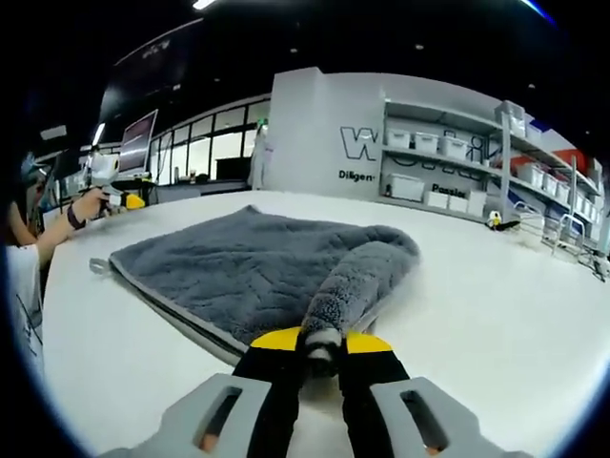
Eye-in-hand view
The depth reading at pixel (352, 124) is 2.46 meters.
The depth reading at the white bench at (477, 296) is 0.18 meters.
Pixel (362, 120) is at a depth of 2.40 meters.
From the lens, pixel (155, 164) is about 4.43 meters away.
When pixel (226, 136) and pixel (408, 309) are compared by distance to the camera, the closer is pixel (408, 309).
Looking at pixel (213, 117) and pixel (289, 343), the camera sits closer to pixel (289, 343).
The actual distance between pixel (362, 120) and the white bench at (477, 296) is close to 2.84 meters.
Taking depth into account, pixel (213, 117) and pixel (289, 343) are 5.21 meters apart.
